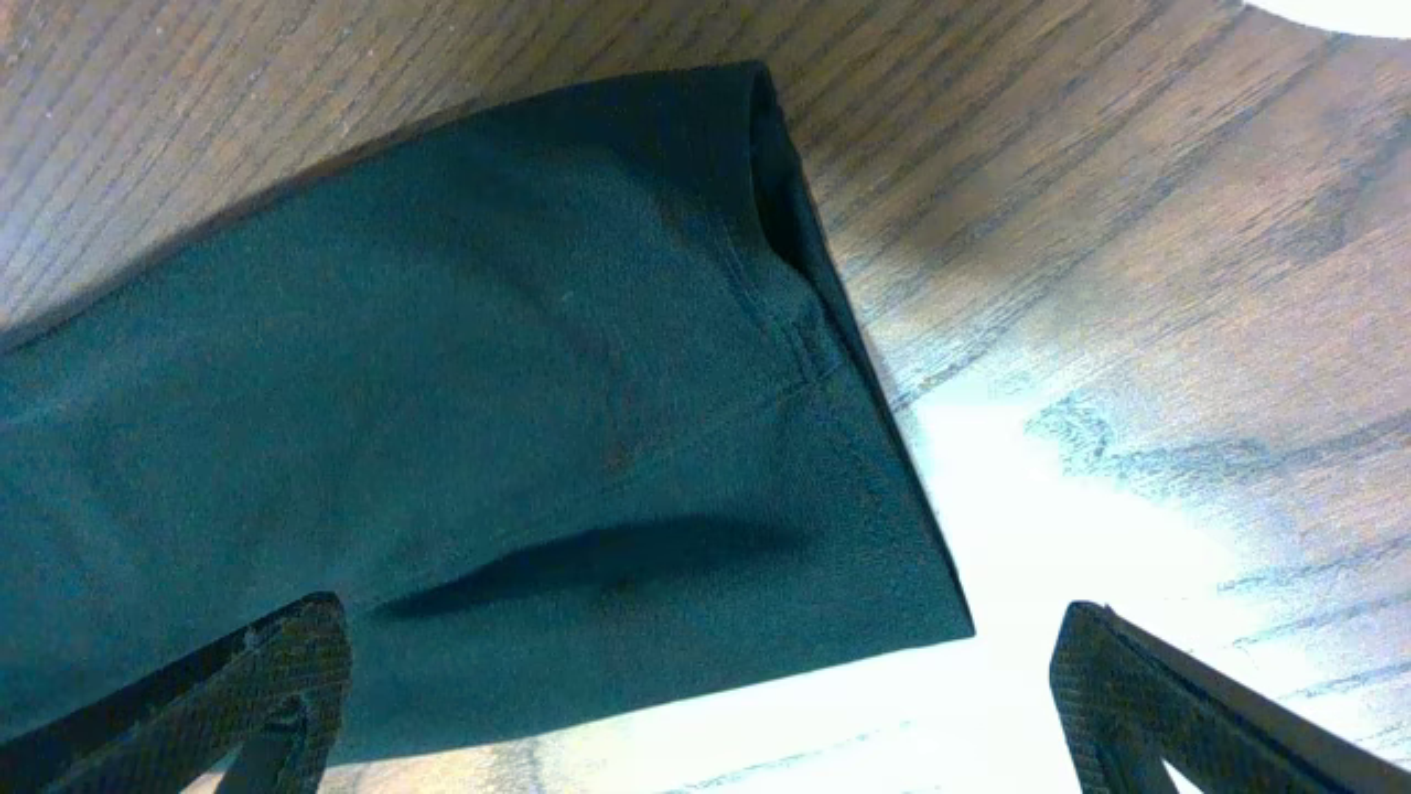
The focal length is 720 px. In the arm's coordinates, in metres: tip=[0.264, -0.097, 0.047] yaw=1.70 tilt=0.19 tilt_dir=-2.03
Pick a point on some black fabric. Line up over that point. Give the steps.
Black fabric: at (477, 400)
Where the gripper would land: (746, 470)
Gap right in the image: about -0.060 m
Gap up in the image: about 0.011 m
Image right, in the arm's axes = (cos(yaw), sin(yaw)) = (cos(1.70), sin(1.70)) = (-0.129, 0.992)
Image up, in the arm's axes = (-sin(yaw), cos(yaw)) = (-0.992, -0.129)
Move = gap right * image right + gap up * image up = -0.060 * (-0.129, 0.992) + 0.011 * (-0.992, -0.129) = (-0.003, -0.061) m
New position = tip + move = (0.264, -0.097) + (-0.003, -0.061) = (0.261, -0.158) m
Length of the move = sqrt((-0.003)^2 + (-0.061)^2) = 0.061 m
Lined up already (within 0.02 m)? 0.061 >= 0.02, so no
